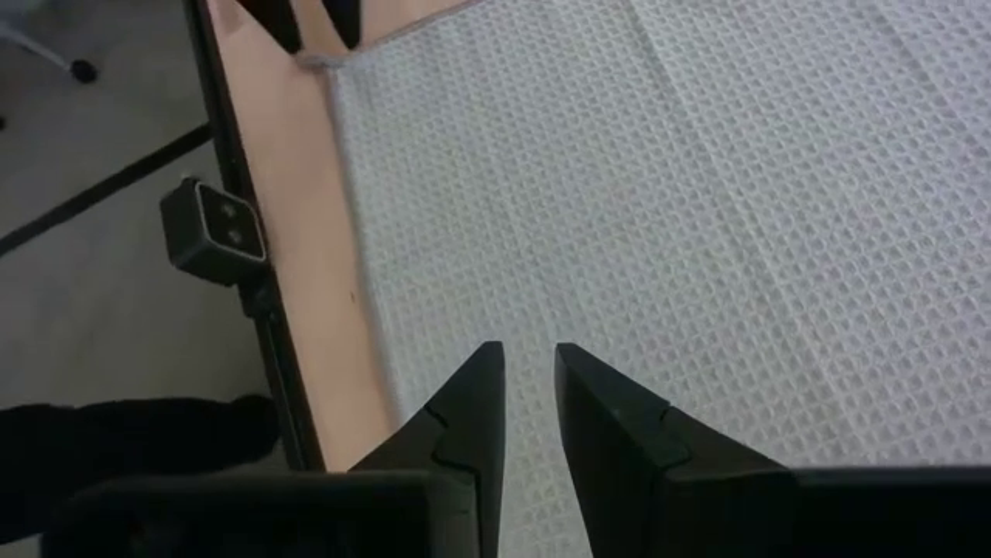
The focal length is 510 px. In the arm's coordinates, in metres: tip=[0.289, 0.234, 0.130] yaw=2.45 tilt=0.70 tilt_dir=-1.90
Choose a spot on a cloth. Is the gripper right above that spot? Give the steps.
Cloth: pixel (669, 180)
Where the gripper would land: (600, 396)
Error right in the image ~ 0.041 m
Error up in the image ~ 0.107 m
Image right, in the arm's axes = (cos(yaw), sin(yaw)) = (cos(2.45), sin(2.45)) = (-0.770, 0.638)
Image up, in the arm's axes = (-sin(yaw), cos(yaw)) = (-0.638, -0.770)
Move = error right * image right + error up * image up = 0.041 * (-0.770, 0.638) + 0.107 * (-0.638, -0.770) = (-0.100, -0.056) m
Goal = tip + move = (0.289, 0.234) + (-0.100, -0.056) = (0.189, 0.178) m
Length of the move = sqrt((-0.100)**2 + (-0.056)**2) = 0.115 m
Lined up (within 0.02 m)? 0.115 >= 0.02, so no
